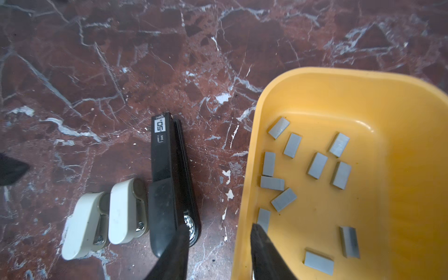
<question>Please report the up or down distance, in the wrist camera image, between the gripper's pointing line and the yellow tray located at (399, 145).</question>
<answer>Up 0.009 m</answer>
<question>How far from the tips of my gripper is the black stapler?</question>
<answer>0.080 m</answer>
<question>Where does the yellow tray sit, left or right, with respect to the gripper?</question>
<answer>Right</answer>
<question>How far forward of the tool tip is the yellow tray, along the tool axis?</question>
<answer>0.083 m</answer>
